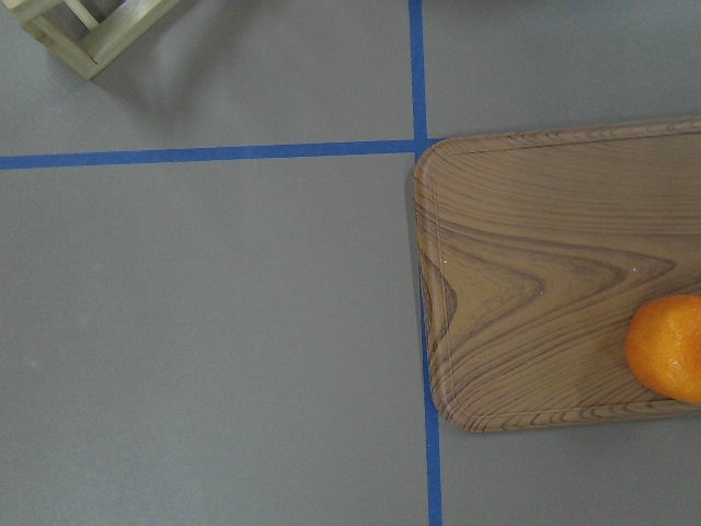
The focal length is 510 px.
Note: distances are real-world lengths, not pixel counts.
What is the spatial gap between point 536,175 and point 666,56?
140mm

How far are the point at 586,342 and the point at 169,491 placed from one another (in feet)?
1.073

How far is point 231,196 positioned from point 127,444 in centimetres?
20.3

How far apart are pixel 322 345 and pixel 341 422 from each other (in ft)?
0.192

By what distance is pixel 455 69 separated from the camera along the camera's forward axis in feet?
1.275

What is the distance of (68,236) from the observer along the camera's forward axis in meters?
0.390

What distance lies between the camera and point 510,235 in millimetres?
372

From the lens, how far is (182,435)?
38.3 centimetres

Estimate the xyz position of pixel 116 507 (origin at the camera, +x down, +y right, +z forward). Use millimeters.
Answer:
(182, -176, 381)

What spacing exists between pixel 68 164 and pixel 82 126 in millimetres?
32

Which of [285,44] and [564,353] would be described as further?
[285,44]

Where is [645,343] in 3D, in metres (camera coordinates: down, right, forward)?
(0.051, 0.194, 0.336)

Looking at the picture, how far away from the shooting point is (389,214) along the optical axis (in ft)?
1.267

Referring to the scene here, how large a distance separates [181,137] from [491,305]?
0.871ft

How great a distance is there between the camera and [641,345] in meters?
0.338

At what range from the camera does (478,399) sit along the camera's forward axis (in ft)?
1.205

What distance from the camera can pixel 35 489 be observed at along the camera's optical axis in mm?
383

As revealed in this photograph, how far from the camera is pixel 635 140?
0.372 metres

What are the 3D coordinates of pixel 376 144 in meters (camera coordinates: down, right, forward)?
(-0.093, 0.019, 0.388)

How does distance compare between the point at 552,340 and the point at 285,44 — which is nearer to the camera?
the point at 552,340
